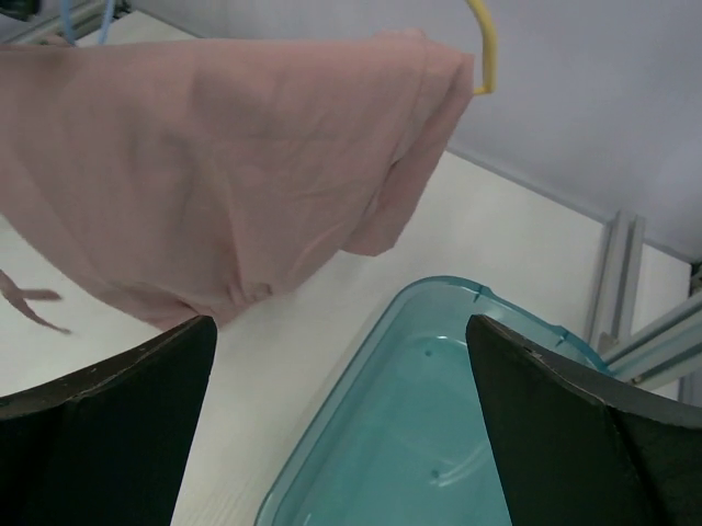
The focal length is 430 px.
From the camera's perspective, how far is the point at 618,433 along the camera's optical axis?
0.068m

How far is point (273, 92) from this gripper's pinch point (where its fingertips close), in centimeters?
13.9

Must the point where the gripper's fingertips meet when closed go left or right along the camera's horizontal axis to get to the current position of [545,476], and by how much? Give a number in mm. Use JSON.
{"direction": "right", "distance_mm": 46}

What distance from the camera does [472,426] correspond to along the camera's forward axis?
1.549 ft

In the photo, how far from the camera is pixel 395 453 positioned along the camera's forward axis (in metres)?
0.449

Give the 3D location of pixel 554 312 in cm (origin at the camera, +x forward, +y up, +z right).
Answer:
(56.8, -6.1, 27.0)

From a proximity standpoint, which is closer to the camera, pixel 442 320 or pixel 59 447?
pixel 59 447

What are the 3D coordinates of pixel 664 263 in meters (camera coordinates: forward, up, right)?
(0.638, 0.005, 0.471)

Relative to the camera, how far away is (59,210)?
22.4 centimetres

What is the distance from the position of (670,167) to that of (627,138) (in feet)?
0.235

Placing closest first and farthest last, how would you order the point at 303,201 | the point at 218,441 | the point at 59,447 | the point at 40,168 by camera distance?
the point at 59,447, the point at 40,168, the point at 303,201, the point at 218,441

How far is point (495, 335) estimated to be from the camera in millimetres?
124

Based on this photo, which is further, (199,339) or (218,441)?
(218,441)

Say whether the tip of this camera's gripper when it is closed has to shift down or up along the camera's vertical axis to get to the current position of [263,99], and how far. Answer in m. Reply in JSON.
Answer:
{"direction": "up", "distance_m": 0.107}

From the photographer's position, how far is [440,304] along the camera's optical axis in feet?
1.609

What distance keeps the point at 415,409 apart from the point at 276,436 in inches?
6.01

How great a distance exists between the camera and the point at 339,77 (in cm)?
23.7

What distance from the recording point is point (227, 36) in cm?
81.7

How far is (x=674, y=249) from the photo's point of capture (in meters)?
0.665

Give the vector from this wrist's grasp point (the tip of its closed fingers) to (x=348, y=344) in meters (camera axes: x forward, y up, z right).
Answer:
(0.362, -0.072, 0.000)

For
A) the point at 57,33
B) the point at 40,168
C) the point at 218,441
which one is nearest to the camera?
the point at 40,168

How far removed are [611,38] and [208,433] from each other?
65.6cm

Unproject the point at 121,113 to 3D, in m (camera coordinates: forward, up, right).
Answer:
(0.201, 0.072, -0.109)

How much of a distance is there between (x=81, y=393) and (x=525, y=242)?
633 mm

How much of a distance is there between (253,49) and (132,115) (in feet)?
0.227

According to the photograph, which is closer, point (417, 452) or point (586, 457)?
point (586, 457)

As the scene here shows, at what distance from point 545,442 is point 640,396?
2.2cm
